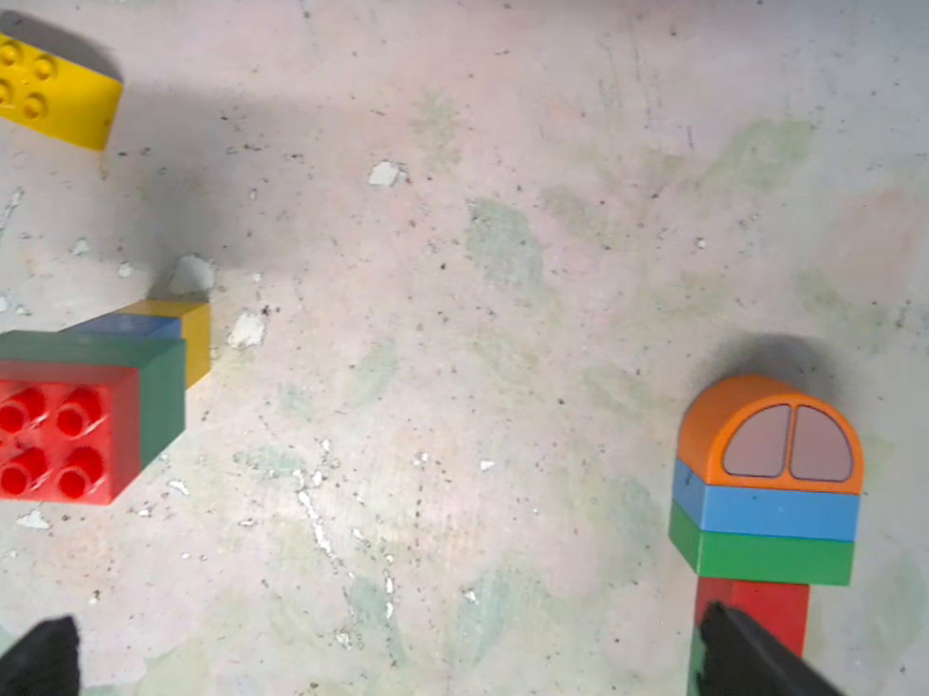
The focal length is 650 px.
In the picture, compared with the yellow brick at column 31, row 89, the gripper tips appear lower.
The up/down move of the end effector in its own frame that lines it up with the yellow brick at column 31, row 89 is 1 in up.
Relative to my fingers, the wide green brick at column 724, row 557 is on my right.
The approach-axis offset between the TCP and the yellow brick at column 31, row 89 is 9 in.
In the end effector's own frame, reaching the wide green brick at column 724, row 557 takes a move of 6 in right, 5 in down and 5 in forward.
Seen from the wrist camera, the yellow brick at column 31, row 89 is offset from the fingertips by 6 in left.
